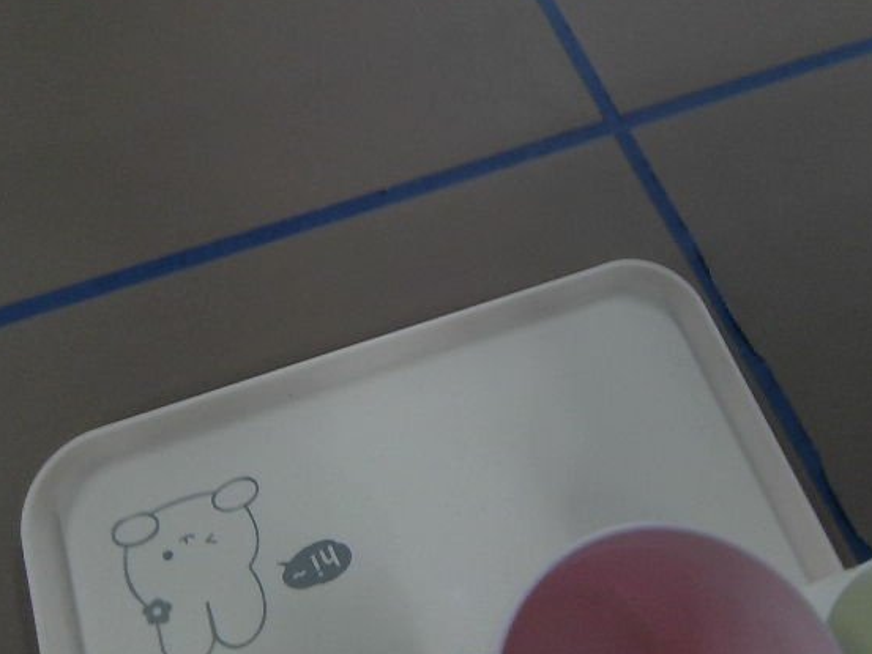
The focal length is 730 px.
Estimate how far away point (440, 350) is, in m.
0.338
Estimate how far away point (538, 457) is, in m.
0.322
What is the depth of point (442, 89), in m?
0.400
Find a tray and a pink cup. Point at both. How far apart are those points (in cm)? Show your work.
Tray: at (338, 517), depth: about 30.5 cm
Pink cup: at (647, 604), depth: about 23.4 cm
Gap in the image plane: about 10.9 cm
Depth gap = 30.5 - 23.4 = 7.1 cm
Straight-line distance = sqrt(gap in the image plane^2 + depth gap^2) = sqrt(10.9^2 + 7.1^2) = 13.0 cm
